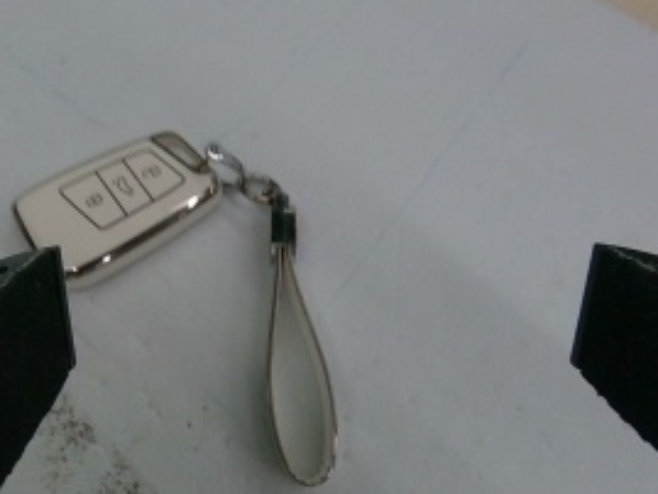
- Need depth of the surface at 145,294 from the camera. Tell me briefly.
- Its depth is about 7.0 in.
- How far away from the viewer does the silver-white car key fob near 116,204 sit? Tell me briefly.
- Its depth is about 6.8 in.
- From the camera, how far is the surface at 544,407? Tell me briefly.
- That's 7.4 in.
